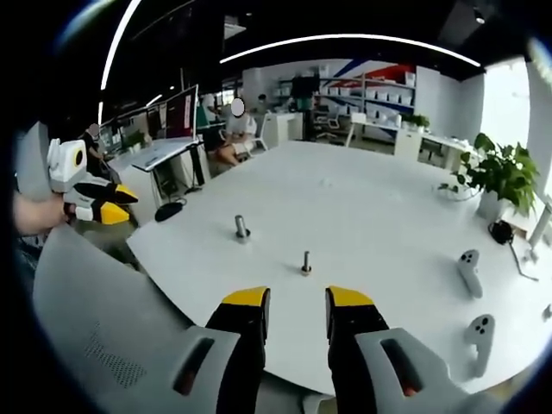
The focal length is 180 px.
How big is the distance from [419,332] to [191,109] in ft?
3.214

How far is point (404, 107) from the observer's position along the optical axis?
13.146 ft

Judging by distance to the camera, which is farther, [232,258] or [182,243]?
[182,243]

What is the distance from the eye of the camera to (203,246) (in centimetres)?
40.7

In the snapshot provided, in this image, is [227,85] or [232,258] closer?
[232,258]

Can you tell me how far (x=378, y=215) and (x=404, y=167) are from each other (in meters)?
0.543

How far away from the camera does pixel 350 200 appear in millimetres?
558

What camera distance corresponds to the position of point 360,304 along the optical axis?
0.080m

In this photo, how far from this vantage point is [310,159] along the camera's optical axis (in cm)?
90.9

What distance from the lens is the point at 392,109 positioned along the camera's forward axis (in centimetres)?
422.5

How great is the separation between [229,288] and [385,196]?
21.97 inches

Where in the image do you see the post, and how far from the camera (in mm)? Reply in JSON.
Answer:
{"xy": [241, 228], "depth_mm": 400}

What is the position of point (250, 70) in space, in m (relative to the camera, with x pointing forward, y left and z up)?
(5.052, 1.381, 4.907)

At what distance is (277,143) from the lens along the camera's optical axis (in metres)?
3.620

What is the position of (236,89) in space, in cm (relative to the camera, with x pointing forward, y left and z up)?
(537.0, 188.8, 426.4)

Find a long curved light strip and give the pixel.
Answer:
[345, 36]

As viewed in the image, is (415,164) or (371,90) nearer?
(415,164)

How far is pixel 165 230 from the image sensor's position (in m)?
0.459

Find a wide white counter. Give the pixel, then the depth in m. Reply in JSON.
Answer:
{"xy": [371, 216], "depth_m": 0.485}

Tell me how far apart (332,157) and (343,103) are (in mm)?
5167
